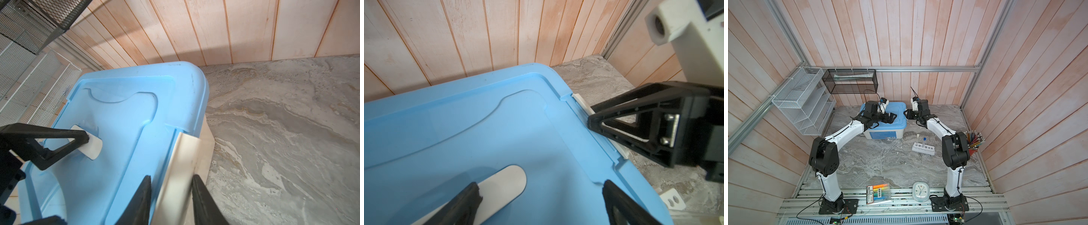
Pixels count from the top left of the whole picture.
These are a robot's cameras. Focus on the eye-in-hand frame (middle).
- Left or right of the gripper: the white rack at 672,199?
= right
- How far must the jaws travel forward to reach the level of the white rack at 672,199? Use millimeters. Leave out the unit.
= 99
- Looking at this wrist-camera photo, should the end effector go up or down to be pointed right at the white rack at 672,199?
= down
